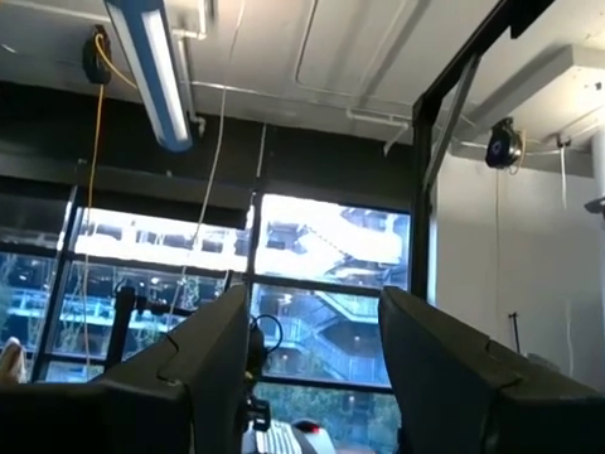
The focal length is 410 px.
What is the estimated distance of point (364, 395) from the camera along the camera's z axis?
3.603 metres

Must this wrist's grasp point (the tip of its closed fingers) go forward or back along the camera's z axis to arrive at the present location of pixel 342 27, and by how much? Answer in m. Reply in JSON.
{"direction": "forward", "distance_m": 2.547}

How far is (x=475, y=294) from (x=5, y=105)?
14.142ft

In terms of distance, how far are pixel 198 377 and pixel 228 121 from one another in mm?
3877

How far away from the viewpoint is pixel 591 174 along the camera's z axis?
146.47 inches

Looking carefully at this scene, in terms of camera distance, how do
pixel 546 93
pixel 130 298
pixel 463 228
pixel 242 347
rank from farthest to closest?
pixel 463 228
pixel 546 93
pixel 130 298
pixel 242 347

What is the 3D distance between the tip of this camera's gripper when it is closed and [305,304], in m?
3.631

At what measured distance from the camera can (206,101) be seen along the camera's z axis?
357.0 centimetres

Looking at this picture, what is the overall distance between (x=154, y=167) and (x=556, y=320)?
3.612 meters

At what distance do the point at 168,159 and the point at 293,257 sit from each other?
4.629ft

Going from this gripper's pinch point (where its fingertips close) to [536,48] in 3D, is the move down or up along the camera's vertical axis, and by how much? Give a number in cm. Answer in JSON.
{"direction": "up", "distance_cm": 119.2}

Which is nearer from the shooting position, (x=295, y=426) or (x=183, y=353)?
(x=183, y=353)

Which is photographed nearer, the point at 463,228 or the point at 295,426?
the point at 295,426

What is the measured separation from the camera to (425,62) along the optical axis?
114.94 inches

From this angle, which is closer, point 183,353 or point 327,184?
point 183,353

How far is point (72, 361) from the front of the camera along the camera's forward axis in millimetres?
3230

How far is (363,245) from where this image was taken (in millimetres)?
3828

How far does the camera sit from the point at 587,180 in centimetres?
370.3

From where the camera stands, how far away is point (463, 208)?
3.578 m

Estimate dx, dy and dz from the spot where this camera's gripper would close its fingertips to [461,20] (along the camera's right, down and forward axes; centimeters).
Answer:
(96.4, -127.8, 243.1)

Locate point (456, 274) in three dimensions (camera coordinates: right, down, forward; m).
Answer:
(1.282, 0.396, 3.470)

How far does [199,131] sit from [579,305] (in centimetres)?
353.3

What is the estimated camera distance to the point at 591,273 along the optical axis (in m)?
3.501

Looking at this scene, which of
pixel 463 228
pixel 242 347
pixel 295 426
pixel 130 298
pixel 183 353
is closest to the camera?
pixel 183 353

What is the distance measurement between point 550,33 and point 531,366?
3203mm

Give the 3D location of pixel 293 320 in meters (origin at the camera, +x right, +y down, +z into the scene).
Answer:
(-0.090, 0.839, 3.641)

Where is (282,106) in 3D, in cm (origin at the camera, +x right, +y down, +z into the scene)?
(-17.6, -104.5, 355.4)
